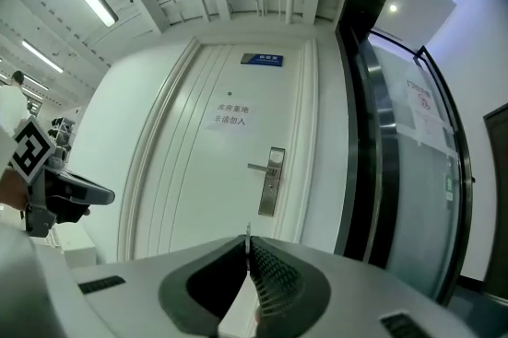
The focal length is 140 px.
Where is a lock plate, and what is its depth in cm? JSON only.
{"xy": [271, 180], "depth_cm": 67.5}
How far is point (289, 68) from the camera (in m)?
0.842
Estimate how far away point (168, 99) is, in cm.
83.7
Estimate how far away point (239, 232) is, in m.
0.640
